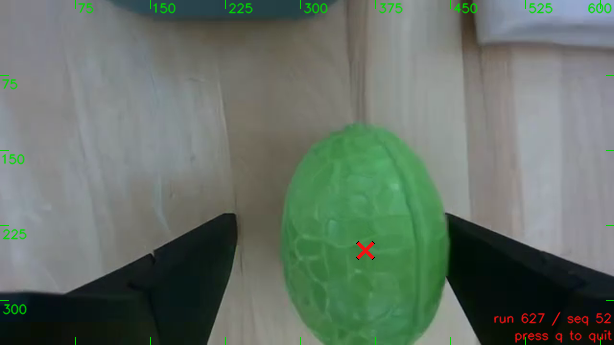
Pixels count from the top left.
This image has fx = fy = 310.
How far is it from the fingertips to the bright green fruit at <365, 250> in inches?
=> 1.3 inches
